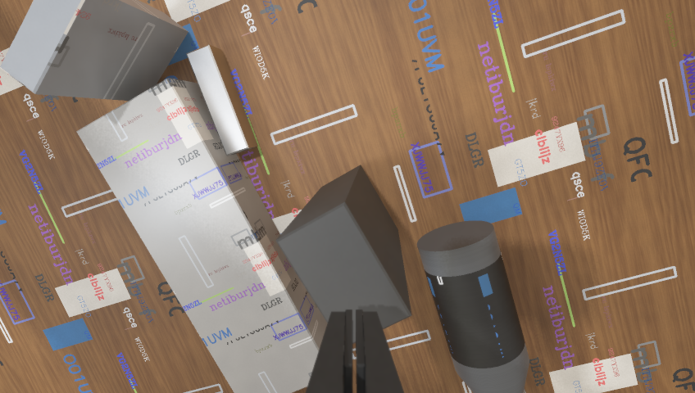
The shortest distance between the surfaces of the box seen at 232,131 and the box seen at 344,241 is 1.9 inches.
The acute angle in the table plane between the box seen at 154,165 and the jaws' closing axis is 64 deg.
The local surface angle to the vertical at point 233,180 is 0 deg.
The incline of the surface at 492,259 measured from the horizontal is 42 deg.
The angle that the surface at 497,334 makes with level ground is 14 deg.
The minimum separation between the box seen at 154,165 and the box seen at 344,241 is 1.5 inches.
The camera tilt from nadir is 12 deg.
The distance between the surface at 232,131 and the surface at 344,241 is 4.9 inches.
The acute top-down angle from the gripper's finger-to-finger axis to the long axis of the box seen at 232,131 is 72 deg.
